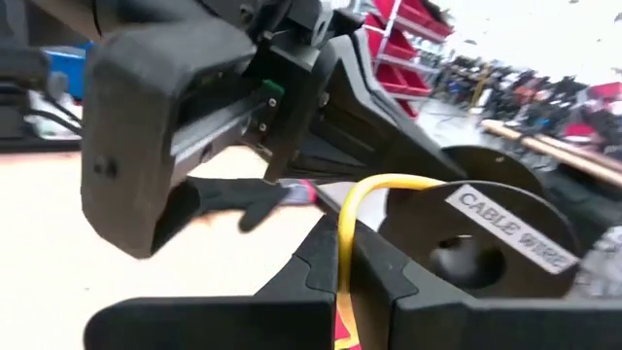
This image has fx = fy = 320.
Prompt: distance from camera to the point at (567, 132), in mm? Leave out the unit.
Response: 2350

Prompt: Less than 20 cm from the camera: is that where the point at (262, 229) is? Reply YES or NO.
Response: NO

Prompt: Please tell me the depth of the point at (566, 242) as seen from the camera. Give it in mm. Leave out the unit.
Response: 99

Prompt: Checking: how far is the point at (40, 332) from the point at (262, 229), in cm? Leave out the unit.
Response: 24.0

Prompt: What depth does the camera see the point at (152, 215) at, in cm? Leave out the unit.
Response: 7.1

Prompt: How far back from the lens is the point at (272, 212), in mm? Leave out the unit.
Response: 470

